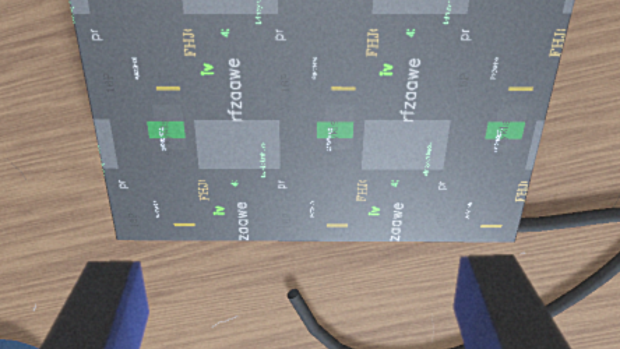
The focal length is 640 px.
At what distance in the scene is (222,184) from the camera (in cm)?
24.1

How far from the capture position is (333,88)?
0.22 meters

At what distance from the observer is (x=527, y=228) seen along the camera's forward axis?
28.9cm

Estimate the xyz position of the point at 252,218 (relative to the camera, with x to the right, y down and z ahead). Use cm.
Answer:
(-2.3, 1.7, 25.0)

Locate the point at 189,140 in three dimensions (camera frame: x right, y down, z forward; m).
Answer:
(-0.044, -0.012, 0.229)

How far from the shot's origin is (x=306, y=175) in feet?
0.78

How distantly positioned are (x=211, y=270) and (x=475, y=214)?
0.429 feet

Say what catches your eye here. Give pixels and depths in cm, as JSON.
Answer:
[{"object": "box", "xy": [320, 60], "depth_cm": 21.2}]

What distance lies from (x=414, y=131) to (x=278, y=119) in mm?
49

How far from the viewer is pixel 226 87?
0.712 feet

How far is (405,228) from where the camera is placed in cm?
25.4

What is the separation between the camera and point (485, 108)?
0.22 m

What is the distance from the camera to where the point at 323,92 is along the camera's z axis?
219 mm

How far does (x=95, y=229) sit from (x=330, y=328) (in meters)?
0.13
